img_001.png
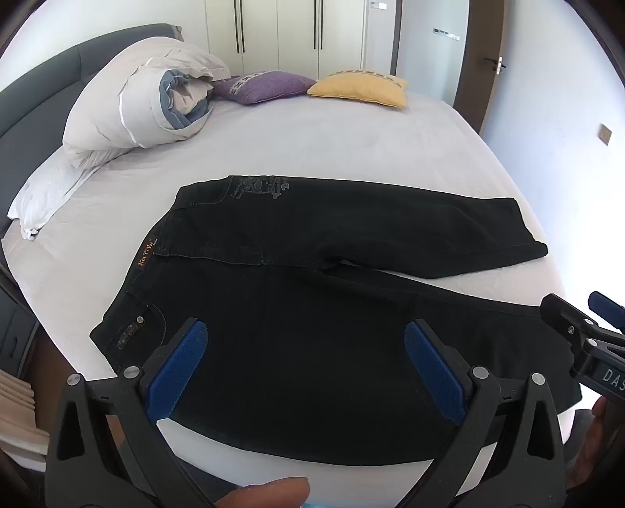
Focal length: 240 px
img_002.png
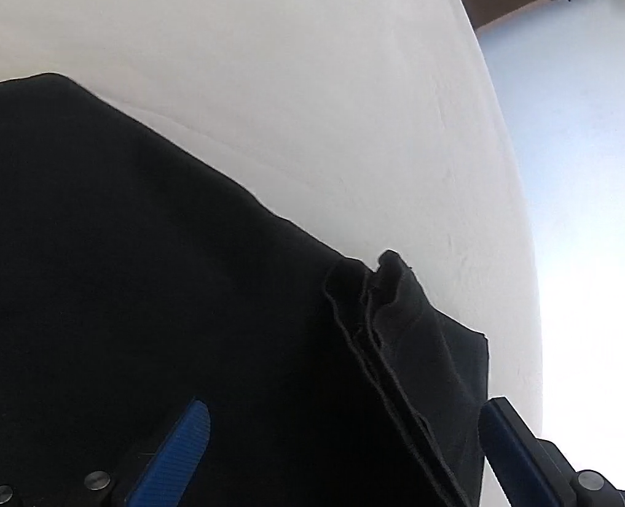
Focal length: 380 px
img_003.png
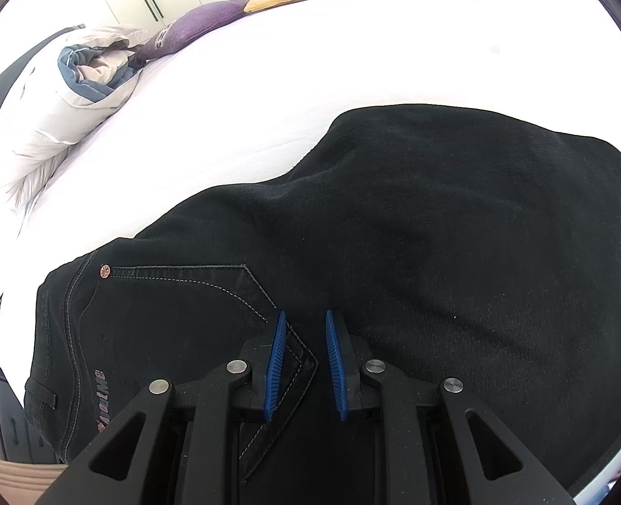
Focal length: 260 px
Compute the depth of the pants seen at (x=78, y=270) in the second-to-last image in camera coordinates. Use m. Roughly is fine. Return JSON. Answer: {"answer_m": 0.14}
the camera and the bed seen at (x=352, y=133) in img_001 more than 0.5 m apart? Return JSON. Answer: {"answer": true}
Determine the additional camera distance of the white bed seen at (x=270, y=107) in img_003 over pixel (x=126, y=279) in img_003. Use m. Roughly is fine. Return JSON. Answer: {"answer_m": 0.08}
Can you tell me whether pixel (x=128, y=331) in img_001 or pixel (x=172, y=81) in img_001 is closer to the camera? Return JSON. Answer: {"answer": "pixel (x=128, y=331) in img_001"}
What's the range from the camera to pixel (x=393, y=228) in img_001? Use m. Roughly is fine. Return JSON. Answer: {"answer_m": 0.37}
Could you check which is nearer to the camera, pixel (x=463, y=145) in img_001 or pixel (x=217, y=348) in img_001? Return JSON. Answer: {"answer": "pixel (x=217, y=348) in img_001"}
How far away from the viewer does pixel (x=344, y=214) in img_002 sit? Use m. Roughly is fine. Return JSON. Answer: {"answer_m": 0.29}
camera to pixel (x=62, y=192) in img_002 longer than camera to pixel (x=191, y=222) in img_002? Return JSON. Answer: {"answer": false}
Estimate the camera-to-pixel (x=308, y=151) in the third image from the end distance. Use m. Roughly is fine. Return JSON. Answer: {"answer_m": 0.56}
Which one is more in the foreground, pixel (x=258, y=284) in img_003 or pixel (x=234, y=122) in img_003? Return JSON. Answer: {"answer": "pixel (x=258, y=284) in img_003"}
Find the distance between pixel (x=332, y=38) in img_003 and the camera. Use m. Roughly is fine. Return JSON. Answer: {"answer_m": 0.31}
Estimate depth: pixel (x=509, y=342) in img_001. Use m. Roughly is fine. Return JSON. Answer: {"answer_m": 0.24}
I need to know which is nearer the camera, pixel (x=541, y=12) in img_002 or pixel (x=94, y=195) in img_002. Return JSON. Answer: {"answer": "pixel (x=94, y=195) in img_002"}
